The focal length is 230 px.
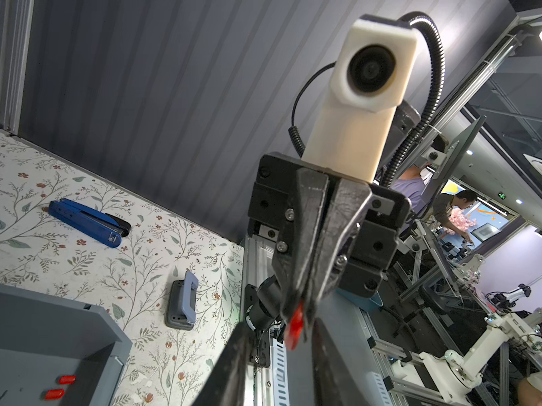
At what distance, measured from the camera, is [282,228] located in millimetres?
153

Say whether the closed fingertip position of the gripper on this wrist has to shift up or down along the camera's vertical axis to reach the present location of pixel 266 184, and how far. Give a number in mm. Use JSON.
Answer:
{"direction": "up", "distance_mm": 61}

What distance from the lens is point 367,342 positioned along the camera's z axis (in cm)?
79.2

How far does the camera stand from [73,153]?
2.252 ft

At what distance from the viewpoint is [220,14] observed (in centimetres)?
54.7

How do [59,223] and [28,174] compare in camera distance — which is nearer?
[59,223]

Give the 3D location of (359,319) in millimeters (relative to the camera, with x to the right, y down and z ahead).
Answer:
(341, 421, 868)

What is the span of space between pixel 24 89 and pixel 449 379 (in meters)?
1.56

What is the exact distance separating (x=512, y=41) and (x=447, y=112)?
0.20 m

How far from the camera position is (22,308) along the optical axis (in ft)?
0.95

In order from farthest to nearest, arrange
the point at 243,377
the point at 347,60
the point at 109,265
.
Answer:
the point at 109,265 → the point at 347,60 → the point at 243,377

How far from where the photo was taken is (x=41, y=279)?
15.96 inches

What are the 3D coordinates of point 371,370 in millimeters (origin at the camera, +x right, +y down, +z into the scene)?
(311, 486, 700)

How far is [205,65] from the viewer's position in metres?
0.59

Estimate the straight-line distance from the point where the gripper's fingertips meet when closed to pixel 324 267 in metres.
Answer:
0.03

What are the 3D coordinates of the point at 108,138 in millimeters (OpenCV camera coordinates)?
(-471, -174, 670)

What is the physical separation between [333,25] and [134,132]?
1.962 ft

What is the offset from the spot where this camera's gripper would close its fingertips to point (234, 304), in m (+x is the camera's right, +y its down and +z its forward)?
(-0.097, 0.199, 0.503)

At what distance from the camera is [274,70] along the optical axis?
0.60 meters

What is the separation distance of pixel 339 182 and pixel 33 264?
0.56 m

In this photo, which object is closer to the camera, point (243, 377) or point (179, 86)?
point (243, 377)

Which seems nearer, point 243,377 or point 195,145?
point 243,377

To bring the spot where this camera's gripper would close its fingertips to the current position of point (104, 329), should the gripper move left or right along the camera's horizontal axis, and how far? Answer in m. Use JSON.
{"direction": "left", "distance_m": 0.241}

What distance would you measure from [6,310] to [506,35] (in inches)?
44.50

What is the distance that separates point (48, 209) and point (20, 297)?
28.7cm

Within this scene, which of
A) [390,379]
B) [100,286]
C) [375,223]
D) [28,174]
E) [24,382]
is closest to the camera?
[375,223]

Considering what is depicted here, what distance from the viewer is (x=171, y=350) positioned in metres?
0.44
